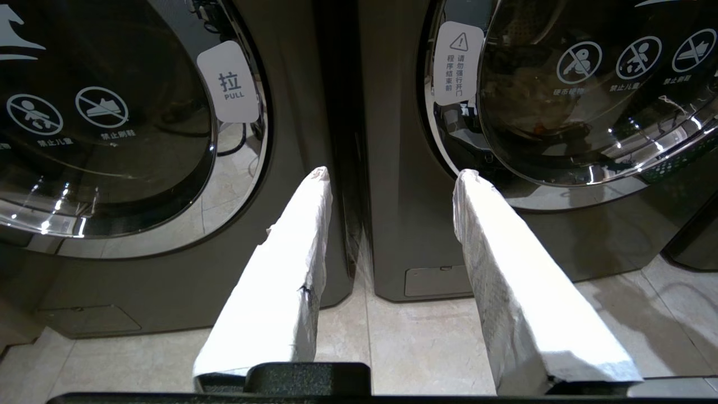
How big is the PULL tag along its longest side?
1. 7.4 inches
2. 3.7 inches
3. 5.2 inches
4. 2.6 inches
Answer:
2
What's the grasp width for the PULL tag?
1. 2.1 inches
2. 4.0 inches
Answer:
1
